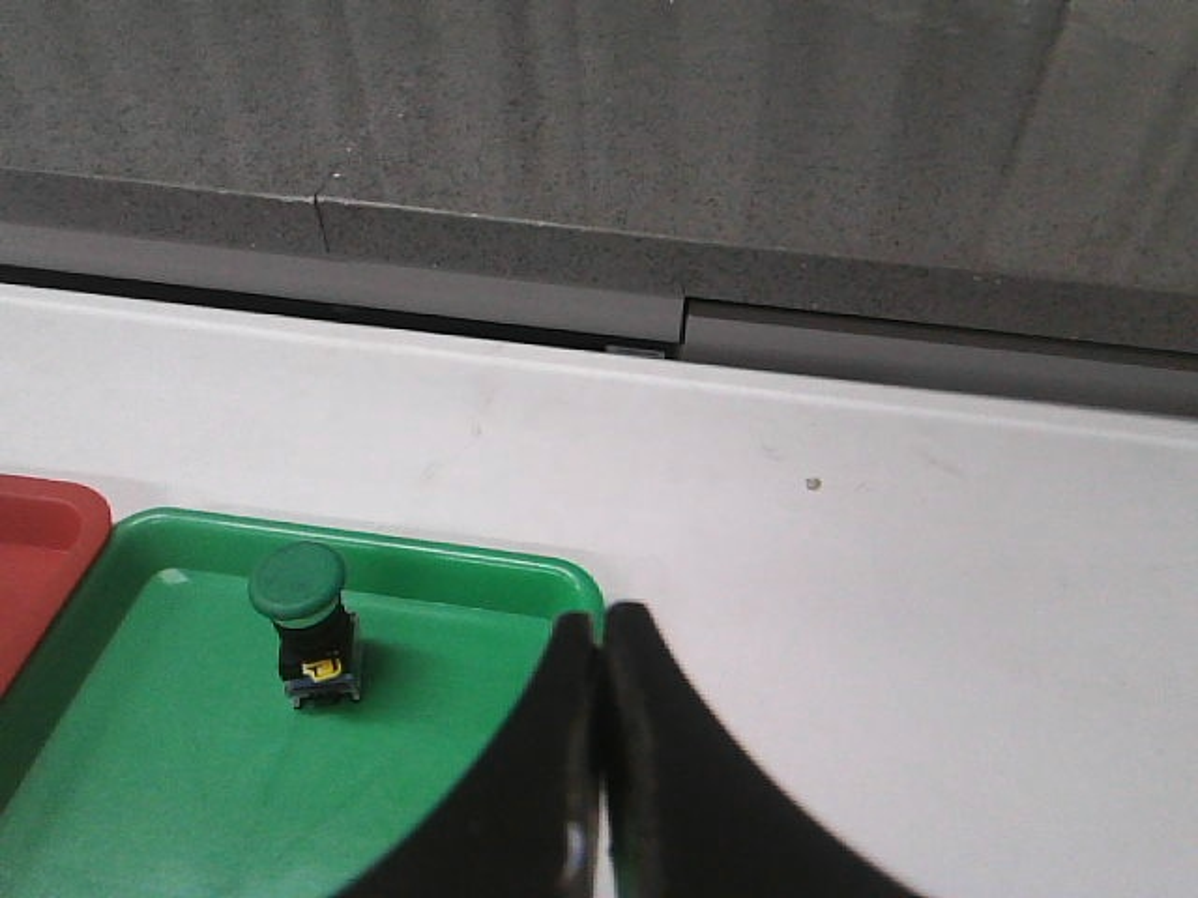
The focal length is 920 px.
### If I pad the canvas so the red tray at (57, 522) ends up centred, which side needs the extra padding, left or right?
left

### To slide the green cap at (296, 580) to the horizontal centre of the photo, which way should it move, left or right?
right

